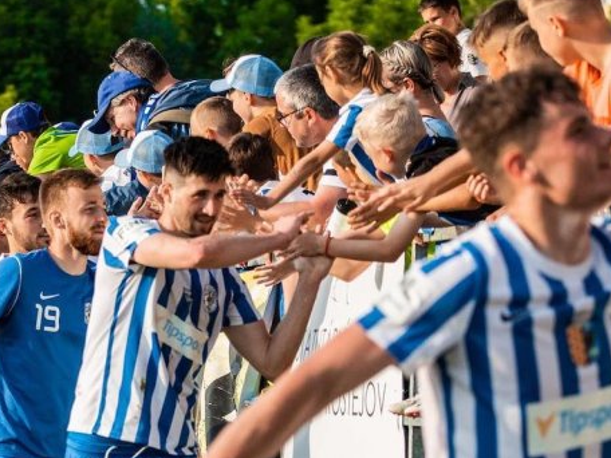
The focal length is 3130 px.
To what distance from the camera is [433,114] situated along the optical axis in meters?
13.8

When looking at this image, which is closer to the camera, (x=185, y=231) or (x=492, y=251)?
(x=492, y=251)

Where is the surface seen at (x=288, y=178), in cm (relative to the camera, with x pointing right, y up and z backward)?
(-7, 22, -1364)

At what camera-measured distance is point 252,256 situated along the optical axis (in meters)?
10.9

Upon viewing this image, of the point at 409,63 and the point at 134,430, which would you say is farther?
the point at 409,63

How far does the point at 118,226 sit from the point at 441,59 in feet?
13.1

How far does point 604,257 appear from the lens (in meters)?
7.38

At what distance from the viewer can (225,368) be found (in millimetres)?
16054

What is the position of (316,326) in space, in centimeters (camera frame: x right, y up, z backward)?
(5, -44, -1420)

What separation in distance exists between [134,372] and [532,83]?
473 cm

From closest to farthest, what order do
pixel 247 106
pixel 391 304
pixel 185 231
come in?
pixel 391 304
pixel 185 231
pixel 247 106

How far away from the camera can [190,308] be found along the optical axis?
11.9 meters

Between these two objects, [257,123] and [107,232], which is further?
[257,123]

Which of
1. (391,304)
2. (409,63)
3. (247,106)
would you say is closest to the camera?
(391,304)

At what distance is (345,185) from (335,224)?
29.8 inches

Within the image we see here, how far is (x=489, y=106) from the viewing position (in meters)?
7.35

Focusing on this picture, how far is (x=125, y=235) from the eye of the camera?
459 inches

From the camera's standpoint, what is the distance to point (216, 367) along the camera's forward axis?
16.2 m

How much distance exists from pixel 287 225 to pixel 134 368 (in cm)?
94

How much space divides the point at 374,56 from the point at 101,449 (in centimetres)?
298

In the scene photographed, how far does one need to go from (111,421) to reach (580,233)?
4761 millimetres

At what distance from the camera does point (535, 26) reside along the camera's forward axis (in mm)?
11720

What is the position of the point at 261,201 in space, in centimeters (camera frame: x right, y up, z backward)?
(-18, 12, -1328)
